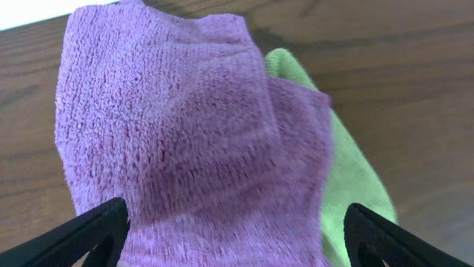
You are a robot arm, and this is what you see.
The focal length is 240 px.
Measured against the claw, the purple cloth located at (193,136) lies left.
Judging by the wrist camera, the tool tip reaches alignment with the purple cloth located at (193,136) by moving up.
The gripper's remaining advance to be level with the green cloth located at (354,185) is 50 millimetres.
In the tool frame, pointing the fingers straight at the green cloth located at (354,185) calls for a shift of 74 millimetres to the right and 20 millimetres down.
